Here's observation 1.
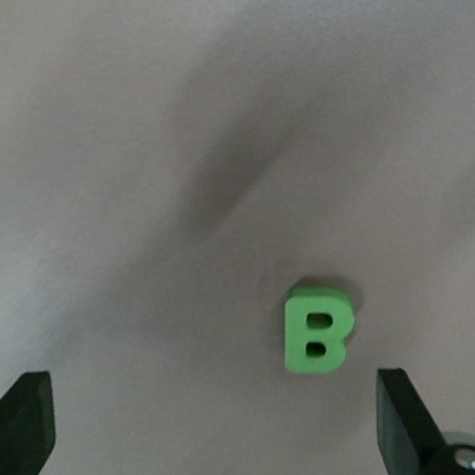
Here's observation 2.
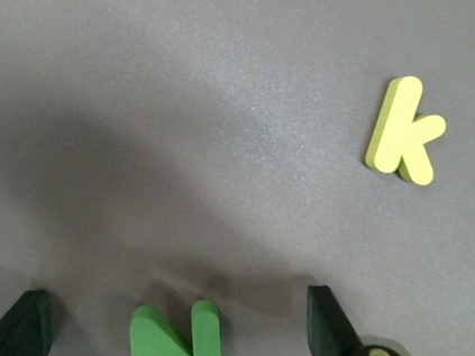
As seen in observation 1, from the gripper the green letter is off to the right.
